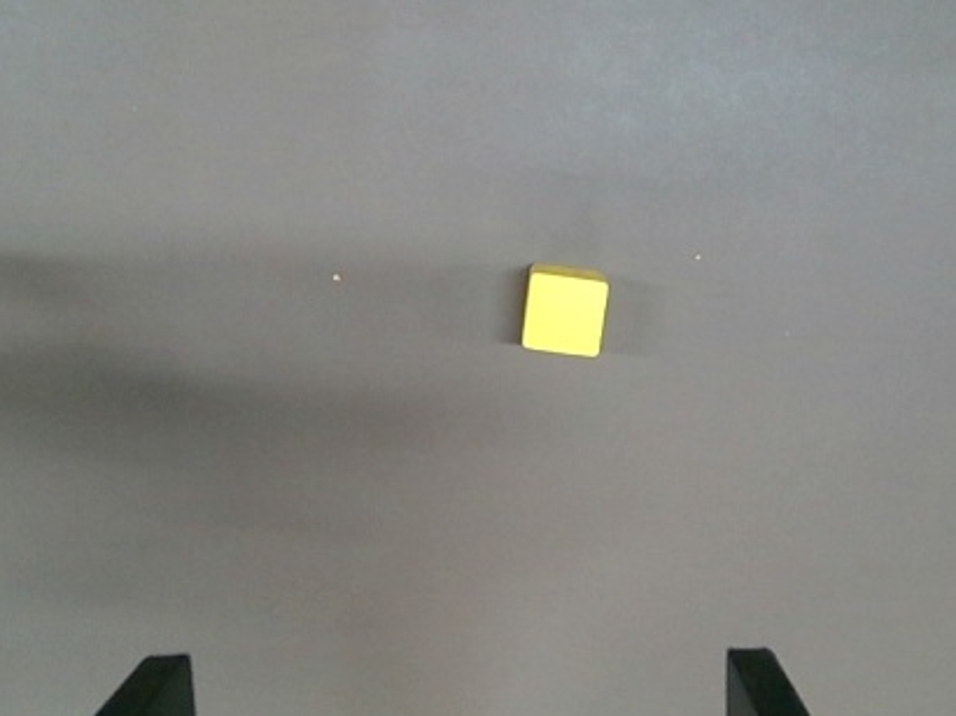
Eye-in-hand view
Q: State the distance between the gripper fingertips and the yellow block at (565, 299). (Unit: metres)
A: 0.410 m
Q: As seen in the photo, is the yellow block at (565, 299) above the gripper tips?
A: yes
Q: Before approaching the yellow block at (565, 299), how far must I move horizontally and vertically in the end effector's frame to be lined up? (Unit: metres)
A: right by 0.042 m and up by 0.038 m
